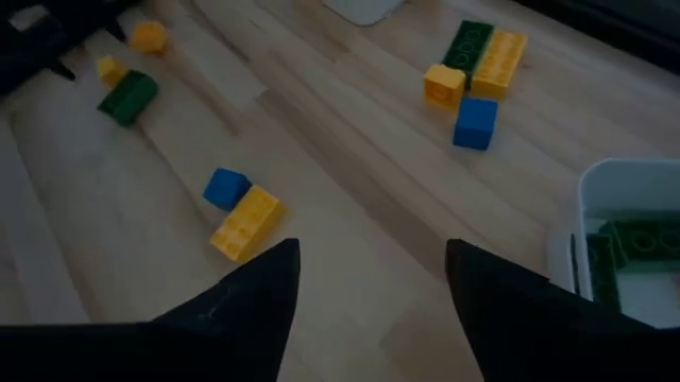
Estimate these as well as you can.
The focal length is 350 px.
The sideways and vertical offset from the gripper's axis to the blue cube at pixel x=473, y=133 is 9.7 centimetres right and 0.3 centimetres up.
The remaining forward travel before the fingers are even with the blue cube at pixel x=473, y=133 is 18.7 centimetres.
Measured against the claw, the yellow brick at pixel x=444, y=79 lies right.
